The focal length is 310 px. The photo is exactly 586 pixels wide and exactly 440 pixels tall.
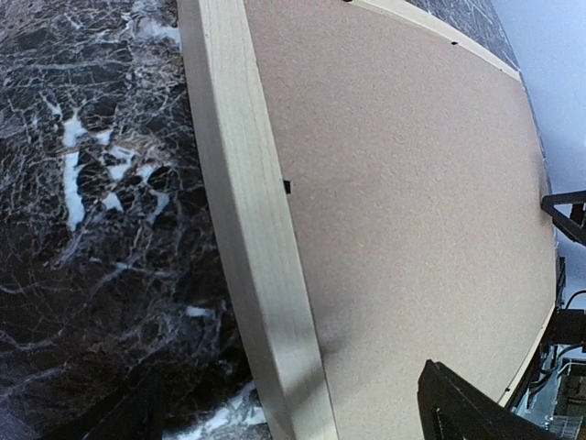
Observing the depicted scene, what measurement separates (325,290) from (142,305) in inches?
2.72

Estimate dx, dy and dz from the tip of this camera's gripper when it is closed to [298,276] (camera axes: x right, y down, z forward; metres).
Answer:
(0.002, -0.035, 0.015)

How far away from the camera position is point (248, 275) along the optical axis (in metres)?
0.100

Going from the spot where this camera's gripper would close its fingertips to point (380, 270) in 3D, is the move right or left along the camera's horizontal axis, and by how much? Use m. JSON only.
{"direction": "right", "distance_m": 0.042}

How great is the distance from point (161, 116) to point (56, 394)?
0.107m

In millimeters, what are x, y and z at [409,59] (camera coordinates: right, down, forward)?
(82, -106, 176)

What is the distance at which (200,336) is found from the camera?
0.107 m

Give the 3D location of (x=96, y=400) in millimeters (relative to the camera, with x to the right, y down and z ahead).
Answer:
(-65, 62, 83)

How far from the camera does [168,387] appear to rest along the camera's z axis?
98 millimetres

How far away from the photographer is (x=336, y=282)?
4.93 inches

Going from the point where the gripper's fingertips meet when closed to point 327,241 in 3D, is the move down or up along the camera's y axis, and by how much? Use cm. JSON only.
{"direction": "up", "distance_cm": 4.6}

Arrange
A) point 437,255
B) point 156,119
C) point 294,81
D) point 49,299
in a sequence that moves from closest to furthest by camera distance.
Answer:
point 49,299 → point 156,119 → point 294,81 → point 437,255

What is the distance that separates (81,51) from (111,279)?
0.084 metres

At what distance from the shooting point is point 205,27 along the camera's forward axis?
0.319 feet

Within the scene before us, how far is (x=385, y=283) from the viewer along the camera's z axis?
0.463 feet

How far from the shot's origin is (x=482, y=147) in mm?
220

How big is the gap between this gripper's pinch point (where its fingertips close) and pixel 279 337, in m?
0.018

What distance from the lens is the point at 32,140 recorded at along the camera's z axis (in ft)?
0.261

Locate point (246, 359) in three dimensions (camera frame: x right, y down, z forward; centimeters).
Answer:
(-1.5, 5.5, 11.5)

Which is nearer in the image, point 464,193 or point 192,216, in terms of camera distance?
point 192,216

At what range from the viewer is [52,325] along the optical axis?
7.9cm

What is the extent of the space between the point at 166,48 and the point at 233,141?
0.172 feet

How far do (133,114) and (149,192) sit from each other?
29 mm

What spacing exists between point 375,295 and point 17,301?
14.3 cm

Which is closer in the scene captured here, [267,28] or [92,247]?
[92,247]

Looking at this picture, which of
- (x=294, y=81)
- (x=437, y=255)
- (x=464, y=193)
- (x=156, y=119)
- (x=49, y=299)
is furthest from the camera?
(x=464, y=193)

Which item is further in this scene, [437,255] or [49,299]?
[437,255]
